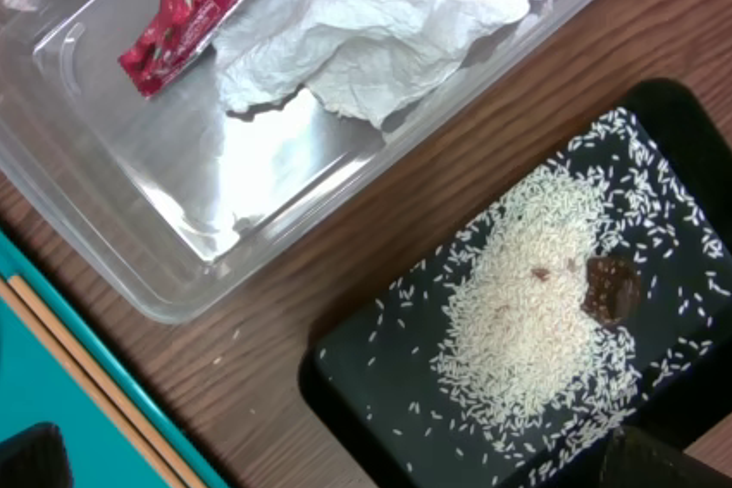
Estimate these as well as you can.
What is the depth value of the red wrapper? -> About 296 mm.
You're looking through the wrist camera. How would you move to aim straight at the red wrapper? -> 92 mm to the left, then 46 mm up.
